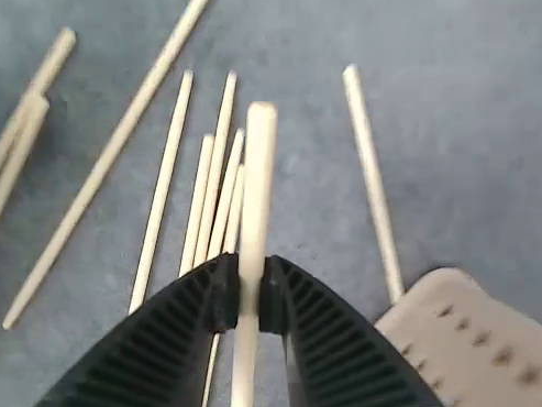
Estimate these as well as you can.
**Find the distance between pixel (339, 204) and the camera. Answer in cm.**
27.7 centimeters from the camera.

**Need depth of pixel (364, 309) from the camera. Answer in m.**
It's about 0.285 meters away.

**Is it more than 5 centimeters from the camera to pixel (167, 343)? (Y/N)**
Y

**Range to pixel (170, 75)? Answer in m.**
It's about 0.262 meters away.

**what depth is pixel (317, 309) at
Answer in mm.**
It's 109 millimeters away.

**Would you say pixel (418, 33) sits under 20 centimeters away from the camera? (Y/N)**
N

